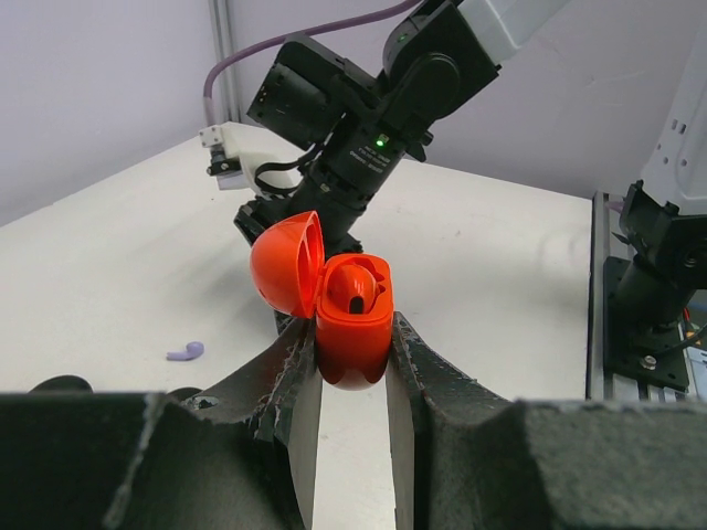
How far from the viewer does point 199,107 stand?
0.832 m

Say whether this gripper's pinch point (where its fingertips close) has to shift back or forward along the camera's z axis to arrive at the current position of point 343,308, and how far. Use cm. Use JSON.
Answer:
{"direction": "back", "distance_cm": 4.0}

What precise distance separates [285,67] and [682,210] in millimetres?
342

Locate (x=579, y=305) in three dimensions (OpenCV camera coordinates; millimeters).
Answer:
(250, 40, 478)

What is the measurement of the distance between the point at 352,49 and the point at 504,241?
43.4 centimetres

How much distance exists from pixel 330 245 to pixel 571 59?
0.514 metres

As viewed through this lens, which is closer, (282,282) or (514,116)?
(282,282)

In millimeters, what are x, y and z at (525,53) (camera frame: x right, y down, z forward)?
(258, -325, 646)

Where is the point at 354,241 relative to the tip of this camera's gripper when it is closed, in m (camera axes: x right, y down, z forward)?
(0.000, -0.044, 0.248)

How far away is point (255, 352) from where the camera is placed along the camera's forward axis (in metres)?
0.405

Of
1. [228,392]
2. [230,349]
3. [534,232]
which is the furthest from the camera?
[534,232]

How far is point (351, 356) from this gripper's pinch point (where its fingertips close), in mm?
40

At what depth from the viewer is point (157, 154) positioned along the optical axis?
0.744 m

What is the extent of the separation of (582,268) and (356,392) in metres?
0.341

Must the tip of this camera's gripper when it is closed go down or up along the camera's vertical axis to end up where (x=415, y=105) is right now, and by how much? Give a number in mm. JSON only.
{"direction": "up", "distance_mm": 128}

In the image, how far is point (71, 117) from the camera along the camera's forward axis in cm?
61.3

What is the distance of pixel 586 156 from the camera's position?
0.688m

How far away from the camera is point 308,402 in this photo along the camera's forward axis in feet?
0.335

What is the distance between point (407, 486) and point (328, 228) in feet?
0.938

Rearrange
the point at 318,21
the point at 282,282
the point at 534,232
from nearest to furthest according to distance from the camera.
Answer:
the point at 282,282
the point at 534,232
the point at 318,21

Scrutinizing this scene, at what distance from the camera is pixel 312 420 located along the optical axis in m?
0.111

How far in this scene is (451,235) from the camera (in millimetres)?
579

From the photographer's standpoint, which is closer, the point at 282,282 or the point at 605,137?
the point at 282,282

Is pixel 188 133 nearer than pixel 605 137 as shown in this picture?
No

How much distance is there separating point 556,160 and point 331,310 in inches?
28.10

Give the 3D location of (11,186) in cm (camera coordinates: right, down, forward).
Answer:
(-45.3, -11.0, 56.6)

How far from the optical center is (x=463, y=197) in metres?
0.666
